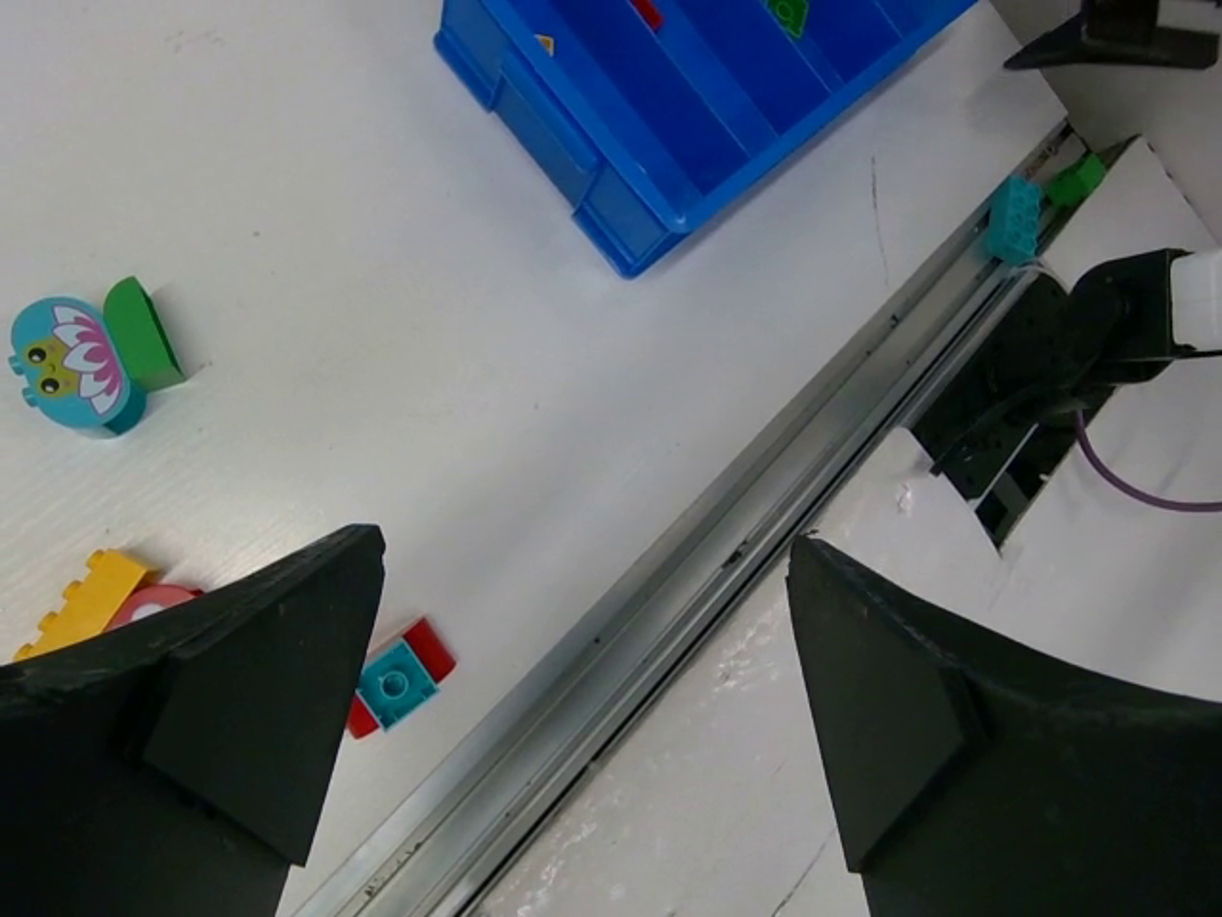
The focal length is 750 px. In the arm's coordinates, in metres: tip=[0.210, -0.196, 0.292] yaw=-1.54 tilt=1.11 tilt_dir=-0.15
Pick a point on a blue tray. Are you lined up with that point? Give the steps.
Blue tray: at (652, 125)
Going straight down, the gripper lands at: (428, 588)
Gap right in the image ~ 0.123 m
Gap up in the image ~ 0.296 m
Image right, in the arm's axes = (cos(yaw), sin(yaw)) = (cos(-1.54), sin(-1.54)) = (0.031, -1.000)
Image up, in the arm's axes = (-sin(yaw), cos(yaw)) = (1.000, 0.031)
Move = gap right * image right + gap up * image up = 0.123 * (0.031, -1.000) + 0.296 * (1.000, 0.031) = (0.300, -0.114) m
Goal = tip + move = (0.210, -0.196) + (0.300, -0.114) = (0.510, -0.310) m
Distance to move = sqrt(0.300**2 + (-0.114)**2) = 0.321 m
Lined up (within 0.02 m)? 0.321 >= 0.02, so no
